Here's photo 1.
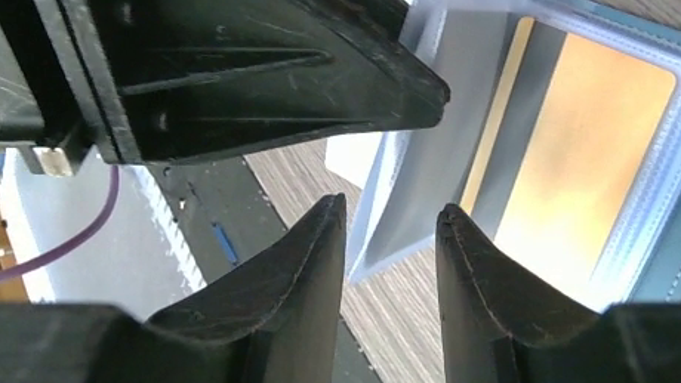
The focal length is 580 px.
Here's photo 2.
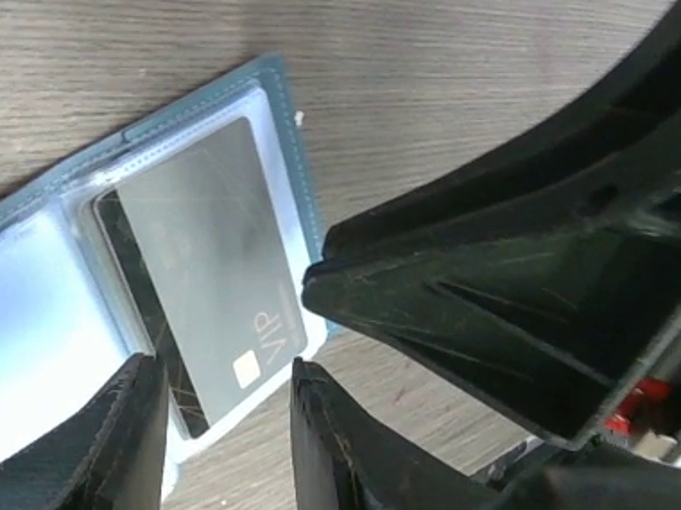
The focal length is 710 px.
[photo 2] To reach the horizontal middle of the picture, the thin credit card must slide right.
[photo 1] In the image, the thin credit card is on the right.
